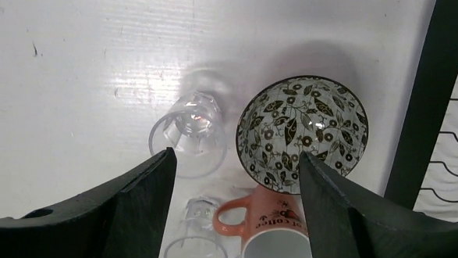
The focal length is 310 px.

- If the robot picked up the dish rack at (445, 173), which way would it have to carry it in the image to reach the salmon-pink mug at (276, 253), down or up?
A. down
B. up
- A
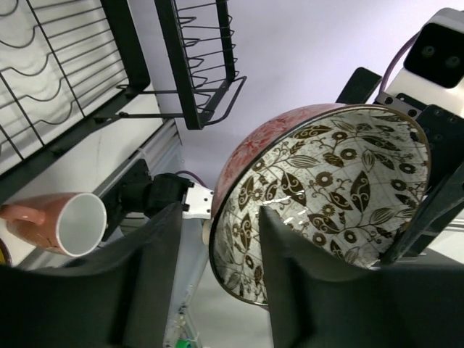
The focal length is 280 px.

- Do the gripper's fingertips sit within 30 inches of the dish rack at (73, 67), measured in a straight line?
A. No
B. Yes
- B
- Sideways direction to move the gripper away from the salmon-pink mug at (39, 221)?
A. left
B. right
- B
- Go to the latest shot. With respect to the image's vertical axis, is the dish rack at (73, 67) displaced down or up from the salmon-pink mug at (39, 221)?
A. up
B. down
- A
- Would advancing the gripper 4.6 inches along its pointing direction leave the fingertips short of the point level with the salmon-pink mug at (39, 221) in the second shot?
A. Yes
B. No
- B
